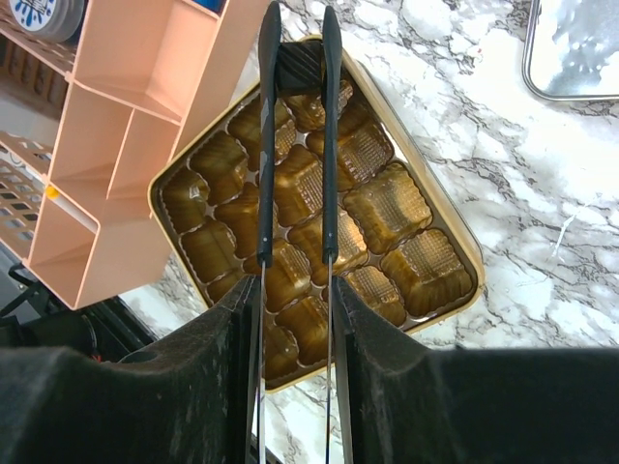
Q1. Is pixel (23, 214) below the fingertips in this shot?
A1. nope

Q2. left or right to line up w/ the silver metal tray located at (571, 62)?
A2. right

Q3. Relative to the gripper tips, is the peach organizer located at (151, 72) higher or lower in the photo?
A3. higher

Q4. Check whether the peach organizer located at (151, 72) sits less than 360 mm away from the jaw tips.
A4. yep

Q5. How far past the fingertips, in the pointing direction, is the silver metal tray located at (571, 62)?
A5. roughly 13.2 cm

